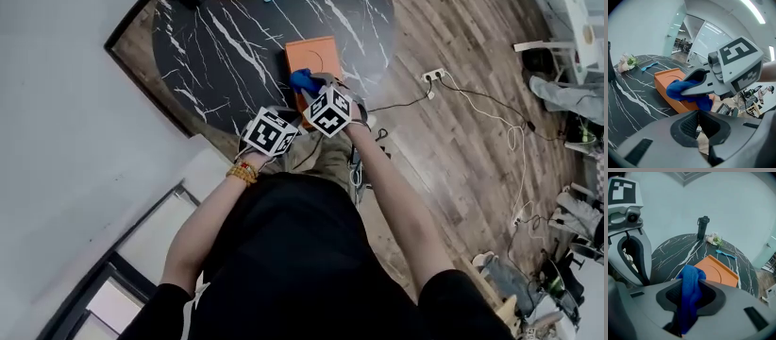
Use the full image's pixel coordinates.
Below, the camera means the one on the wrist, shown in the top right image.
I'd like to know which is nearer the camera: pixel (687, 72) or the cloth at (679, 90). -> The cloth at (679, 90)
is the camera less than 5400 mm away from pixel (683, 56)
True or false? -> True
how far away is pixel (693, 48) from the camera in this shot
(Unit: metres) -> ~2.197 m
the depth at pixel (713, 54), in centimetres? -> ~10.3 cm
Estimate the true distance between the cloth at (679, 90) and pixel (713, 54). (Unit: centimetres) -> ~12.8 cm
